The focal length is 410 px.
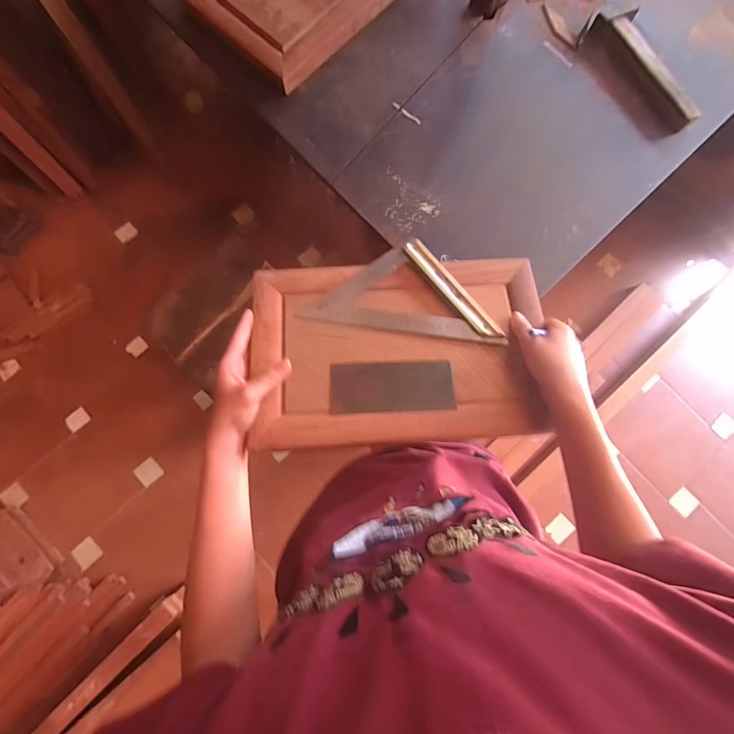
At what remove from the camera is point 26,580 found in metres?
1.213

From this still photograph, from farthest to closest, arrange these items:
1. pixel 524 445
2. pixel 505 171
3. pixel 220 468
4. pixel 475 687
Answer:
pixel 524 445
pixel 505 171
pixel 220 468
pixel 475 687

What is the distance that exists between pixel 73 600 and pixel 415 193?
4.893ft

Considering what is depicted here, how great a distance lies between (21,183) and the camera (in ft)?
4.638

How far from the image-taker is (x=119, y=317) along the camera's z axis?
1.452 m

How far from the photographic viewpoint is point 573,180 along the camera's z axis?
682mm

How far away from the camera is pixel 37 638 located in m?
1.200

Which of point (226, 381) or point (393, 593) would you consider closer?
point (393, 593)

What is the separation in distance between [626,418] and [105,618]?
176.9 centimetres

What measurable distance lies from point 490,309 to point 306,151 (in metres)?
0.391

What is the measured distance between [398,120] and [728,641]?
741 millimetres

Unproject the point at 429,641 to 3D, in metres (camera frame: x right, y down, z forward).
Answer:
(0.030, 0.133, 0.197)

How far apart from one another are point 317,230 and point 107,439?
1.038 m

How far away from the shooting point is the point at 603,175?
2.205ft

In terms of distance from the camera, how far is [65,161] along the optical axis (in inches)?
56.42

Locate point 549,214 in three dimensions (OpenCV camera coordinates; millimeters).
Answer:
(298, -249, 666)

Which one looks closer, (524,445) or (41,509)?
(524,445)

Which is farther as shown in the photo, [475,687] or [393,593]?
[393,593]

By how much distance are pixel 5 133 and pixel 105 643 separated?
162.7 cm

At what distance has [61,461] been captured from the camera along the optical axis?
4.441 ft

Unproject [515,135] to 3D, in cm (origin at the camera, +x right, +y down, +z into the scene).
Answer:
(25.6, -40.1, 70.6)

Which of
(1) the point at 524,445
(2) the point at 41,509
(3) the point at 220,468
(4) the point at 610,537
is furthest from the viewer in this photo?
(2) the point at 41,509

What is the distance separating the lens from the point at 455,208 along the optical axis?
662mm
